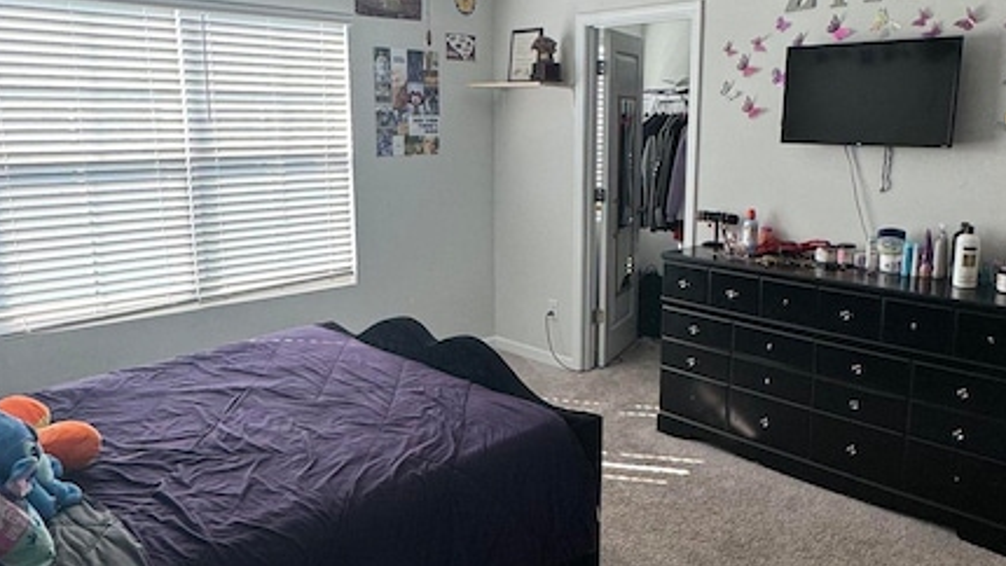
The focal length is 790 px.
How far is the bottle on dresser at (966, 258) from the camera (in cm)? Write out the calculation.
Endpoints: (965, 223), (964, 292)
Real size ≈ 27.1 cm
Apparent size = sqrt((965 - 964)^2 + (292 - 223)^2) = 69 px
Distance from the camera = focal length * real size / apparent size = 790 * 27.1 / 69 = 310.3 cm
